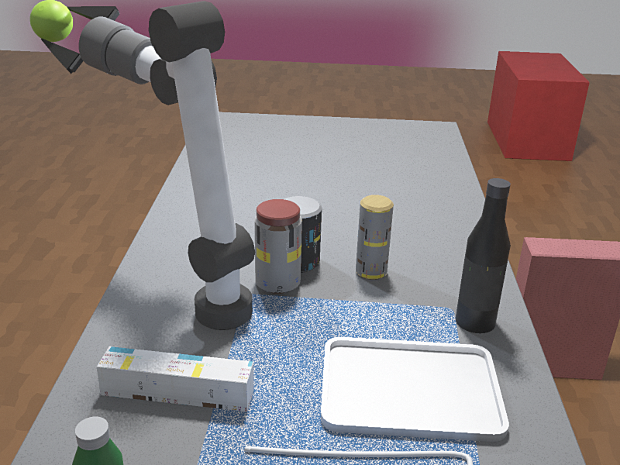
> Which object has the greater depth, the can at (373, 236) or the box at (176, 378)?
the can
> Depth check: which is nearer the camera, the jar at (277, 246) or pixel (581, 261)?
the jar at (277, 246)
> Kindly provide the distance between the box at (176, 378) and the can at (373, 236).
approximately 40.2 centimeters
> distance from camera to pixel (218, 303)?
approximately 102.7 centimeters
